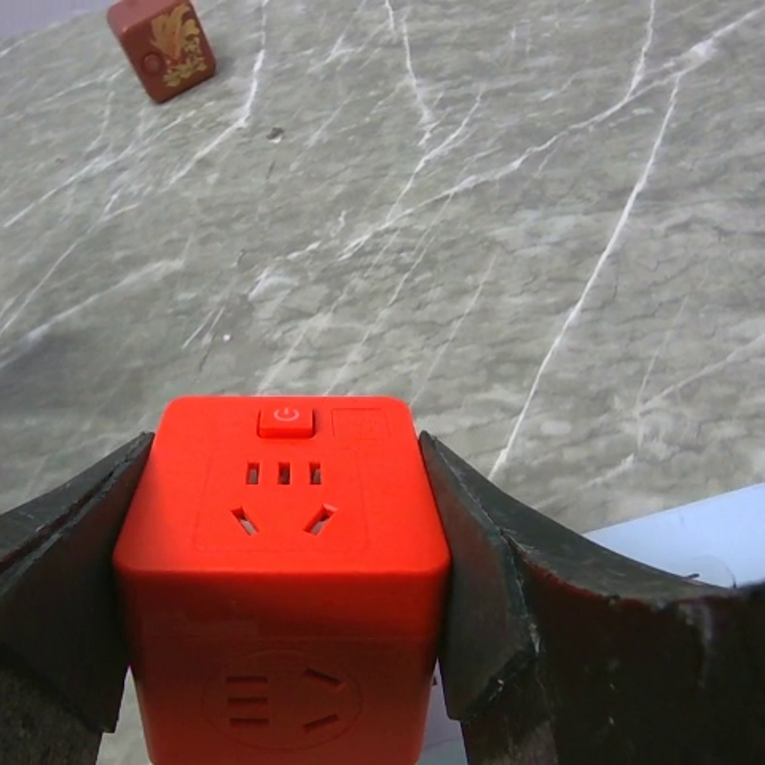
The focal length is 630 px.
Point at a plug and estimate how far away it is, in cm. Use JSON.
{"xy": [281, 558], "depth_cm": 10.8}
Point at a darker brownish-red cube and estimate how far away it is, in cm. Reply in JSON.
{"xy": [160, 32], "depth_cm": 43.1}
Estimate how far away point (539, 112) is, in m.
0.327
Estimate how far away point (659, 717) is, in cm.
5.1
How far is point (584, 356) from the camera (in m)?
0.234
